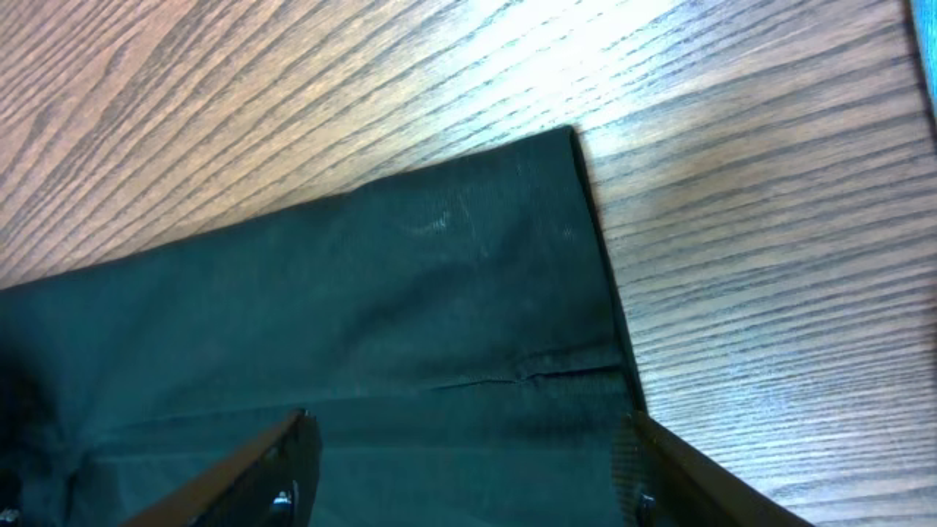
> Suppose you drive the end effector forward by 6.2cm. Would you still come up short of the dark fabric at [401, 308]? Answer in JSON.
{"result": true}
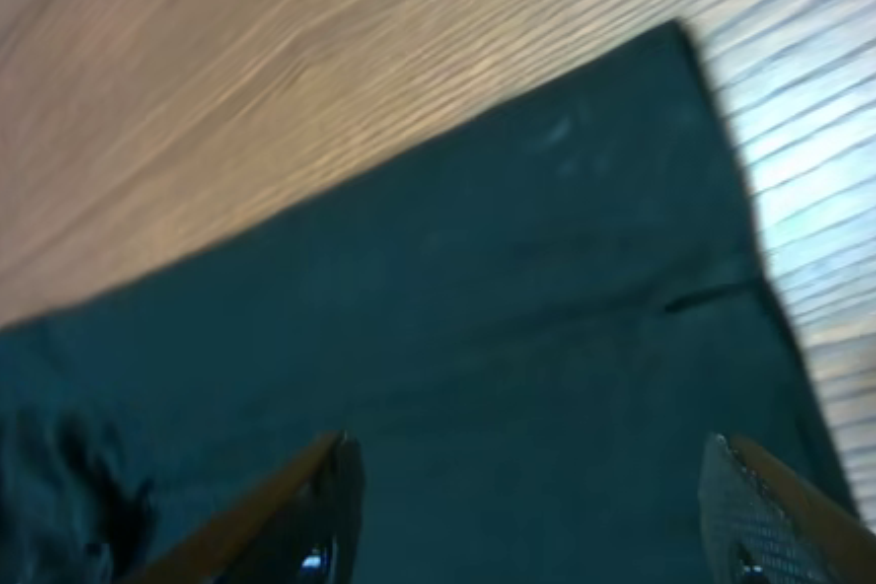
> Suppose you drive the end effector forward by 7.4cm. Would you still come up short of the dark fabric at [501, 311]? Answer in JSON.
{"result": true}
